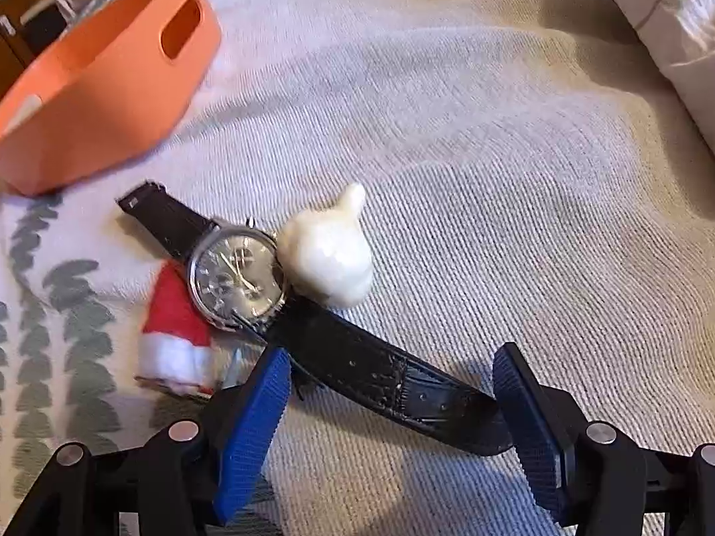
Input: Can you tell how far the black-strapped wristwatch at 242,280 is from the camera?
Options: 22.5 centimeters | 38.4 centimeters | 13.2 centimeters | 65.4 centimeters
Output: 13.2 centimeters
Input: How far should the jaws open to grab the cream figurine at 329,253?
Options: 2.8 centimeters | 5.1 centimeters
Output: 2.8 centimeters
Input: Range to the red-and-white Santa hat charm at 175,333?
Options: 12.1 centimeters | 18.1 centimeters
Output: 12.1 centimeters
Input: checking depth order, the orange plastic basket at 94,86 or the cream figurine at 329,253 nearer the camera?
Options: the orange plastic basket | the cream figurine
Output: the cream figurine
